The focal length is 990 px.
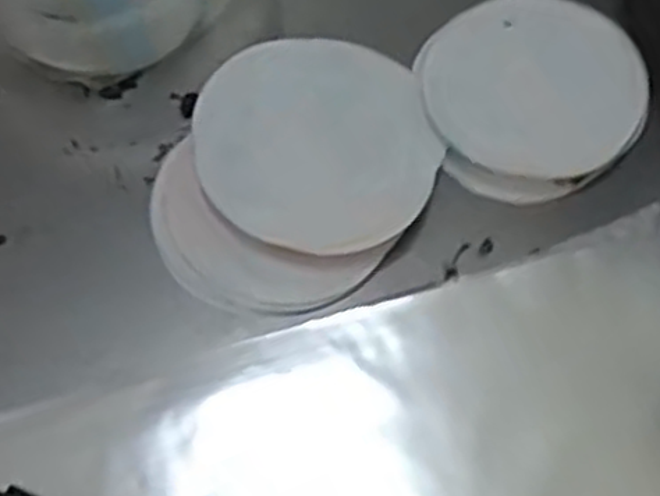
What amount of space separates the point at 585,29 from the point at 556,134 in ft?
0.235

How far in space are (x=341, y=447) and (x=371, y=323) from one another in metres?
0.065

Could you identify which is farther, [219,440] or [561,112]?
[561,112]

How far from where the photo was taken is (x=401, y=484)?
0.473 m

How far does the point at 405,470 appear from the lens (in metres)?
0.476

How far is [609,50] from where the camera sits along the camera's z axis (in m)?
0.586

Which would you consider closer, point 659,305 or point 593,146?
point 659,305

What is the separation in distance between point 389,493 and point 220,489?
0.080 metres

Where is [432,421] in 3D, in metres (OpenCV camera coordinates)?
(0.051, 0.086, 0.488)

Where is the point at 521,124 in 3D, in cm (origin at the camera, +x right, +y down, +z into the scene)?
(11.4, -7.4, 58.2)

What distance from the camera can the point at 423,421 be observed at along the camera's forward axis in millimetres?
488

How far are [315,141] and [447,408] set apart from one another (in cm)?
17.1

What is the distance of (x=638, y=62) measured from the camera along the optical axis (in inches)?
22.93

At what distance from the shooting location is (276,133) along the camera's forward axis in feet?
1.843

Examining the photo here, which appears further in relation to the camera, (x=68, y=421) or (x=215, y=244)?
(x=215, y=244)

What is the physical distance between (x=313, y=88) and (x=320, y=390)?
0.185 meters

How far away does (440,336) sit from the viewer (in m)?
0.507

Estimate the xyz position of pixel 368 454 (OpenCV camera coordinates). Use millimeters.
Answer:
(19, 100, 479)

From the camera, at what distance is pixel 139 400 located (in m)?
0.505

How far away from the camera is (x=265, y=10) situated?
674mm

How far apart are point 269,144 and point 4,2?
0.181 m
